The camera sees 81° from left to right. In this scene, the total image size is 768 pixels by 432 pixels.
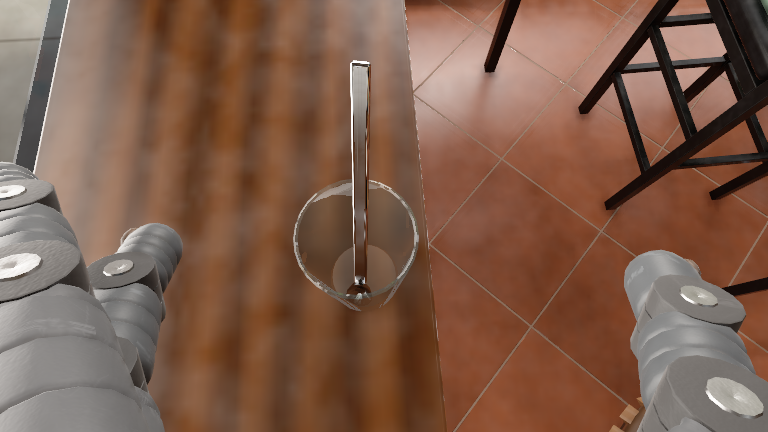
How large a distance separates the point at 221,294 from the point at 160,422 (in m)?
0.31

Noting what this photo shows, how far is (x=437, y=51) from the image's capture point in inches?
66.45

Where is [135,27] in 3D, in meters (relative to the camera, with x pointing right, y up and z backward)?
(-0.259, 0.196, -0.466)

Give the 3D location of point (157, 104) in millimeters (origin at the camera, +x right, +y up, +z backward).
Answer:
(-221, 109, -436)

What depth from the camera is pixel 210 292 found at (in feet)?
1.24

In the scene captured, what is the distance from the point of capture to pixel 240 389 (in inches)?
13.91

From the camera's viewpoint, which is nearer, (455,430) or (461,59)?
(455,430)

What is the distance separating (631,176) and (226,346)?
1.53 meters

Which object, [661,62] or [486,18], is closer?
[661,62]

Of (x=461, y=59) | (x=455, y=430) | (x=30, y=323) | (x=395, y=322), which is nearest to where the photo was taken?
(x=30, y=323)

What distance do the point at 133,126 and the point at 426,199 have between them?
3.720ft

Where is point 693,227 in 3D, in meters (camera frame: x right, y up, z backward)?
(1.013, -0.038, -1.466)

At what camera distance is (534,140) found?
1568 mm

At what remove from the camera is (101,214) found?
400mm

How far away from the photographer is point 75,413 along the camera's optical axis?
0.05 m

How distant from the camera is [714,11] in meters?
0.97

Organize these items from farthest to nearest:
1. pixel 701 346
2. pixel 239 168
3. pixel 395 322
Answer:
pixel 239 168, pixel 395 322, pixel 701 346

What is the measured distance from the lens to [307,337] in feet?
1.20

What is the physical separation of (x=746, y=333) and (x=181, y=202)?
1.64 meters

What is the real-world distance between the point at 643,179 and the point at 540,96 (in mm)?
514

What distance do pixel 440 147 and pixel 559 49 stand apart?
2.043 ft

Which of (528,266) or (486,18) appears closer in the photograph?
(528,266)

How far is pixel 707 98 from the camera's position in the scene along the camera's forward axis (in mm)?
1623
